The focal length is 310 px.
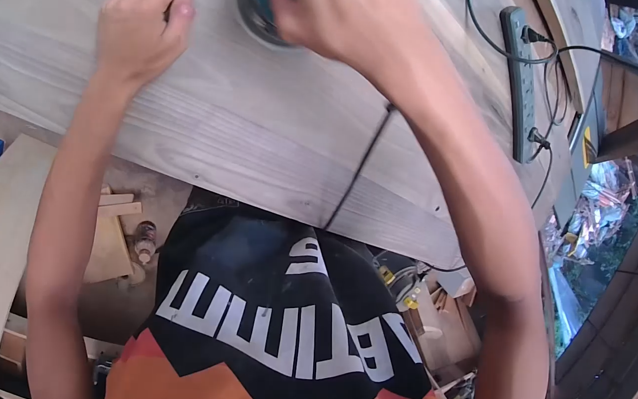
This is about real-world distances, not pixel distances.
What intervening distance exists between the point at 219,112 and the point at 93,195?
164mm

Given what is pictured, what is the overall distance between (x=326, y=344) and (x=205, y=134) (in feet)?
0.828

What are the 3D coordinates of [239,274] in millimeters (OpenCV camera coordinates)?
(-88, 85, 331)

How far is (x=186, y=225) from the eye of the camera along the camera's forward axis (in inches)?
18.06

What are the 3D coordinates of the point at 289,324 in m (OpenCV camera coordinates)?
(-0.024, 0.119, 0.275)

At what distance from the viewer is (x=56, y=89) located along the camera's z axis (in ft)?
0.697

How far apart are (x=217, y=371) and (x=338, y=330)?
0.112 meters

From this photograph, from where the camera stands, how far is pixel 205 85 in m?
0.296

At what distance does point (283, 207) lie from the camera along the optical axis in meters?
0.416

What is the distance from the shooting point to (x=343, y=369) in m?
0.223

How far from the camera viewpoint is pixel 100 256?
101.3cm

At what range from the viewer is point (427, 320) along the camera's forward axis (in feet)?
7.105

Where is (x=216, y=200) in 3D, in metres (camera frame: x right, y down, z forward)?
(-0.176, 0.003, 0.511)

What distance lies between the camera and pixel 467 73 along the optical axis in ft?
1.427

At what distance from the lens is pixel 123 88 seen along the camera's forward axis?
22.1cm

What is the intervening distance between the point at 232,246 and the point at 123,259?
3.311 feet
